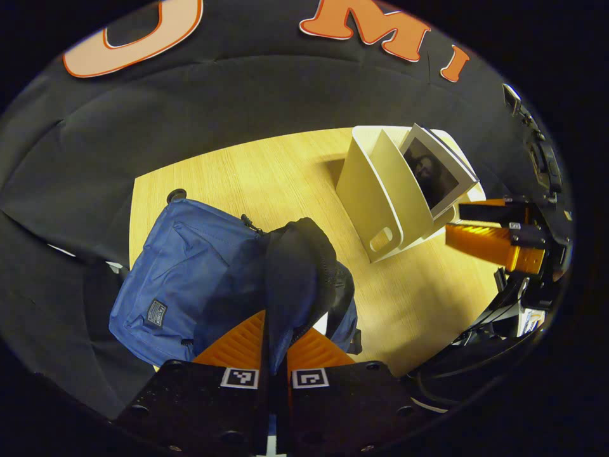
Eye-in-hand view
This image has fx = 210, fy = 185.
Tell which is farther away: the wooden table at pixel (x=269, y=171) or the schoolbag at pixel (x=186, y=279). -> The wooden table.
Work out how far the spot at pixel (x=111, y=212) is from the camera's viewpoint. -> About 16.3 inches.
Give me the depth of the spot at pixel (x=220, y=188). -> About 17.9 inches.
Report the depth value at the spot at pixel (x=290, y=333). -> About 3.9 inches.
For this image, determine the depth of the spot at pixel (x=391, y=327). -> About 13.8 inches.
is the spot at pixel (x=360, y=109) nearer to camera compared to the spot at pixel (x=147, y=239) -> No.
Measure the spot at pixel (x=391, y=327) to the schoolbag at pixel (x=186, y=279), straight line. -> About 16.0 inches.
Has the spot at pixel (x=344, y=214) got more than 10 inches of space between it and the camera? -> Yes.
